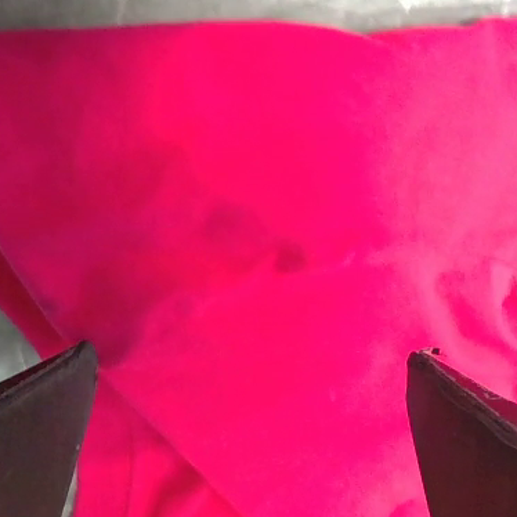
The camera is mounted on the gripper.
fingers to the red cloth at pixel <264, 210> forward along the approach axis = 49 millimeters
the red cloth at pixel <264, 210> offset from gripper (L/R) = 3 millimeters to the right
